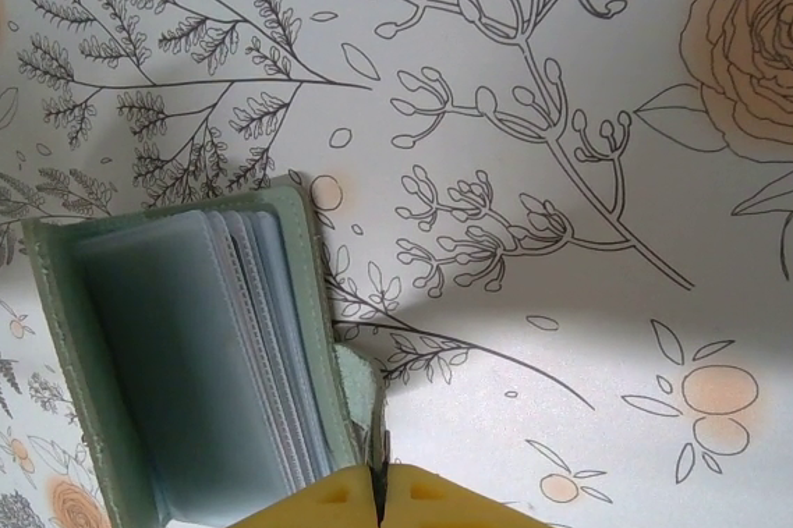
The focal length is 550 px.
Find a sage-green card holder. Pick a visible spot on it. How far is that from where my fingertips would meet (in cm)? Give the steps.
Where the fingertips would meet: pixel (378, 493), depth ≈ 9.3 cm
Sage-green card holder: pixel (155, 304), depth ≈ 14.9 cm
Forward = object depth - fingertip depth = 14.9 - 9.3 = 5.6 cm
Right of the fingertips ≈ -6.1 cm
Down from the fingertips ≈ -3.1 cm
Straight-line distance = √(forward² + right² + down²) = √(5.6² + (-6.1)² + (-3.1)²) = 8.8 cm
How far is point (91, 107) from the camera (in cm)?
16.1
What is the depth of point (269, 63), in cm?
12.9
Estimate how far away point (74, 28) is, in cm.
15.4
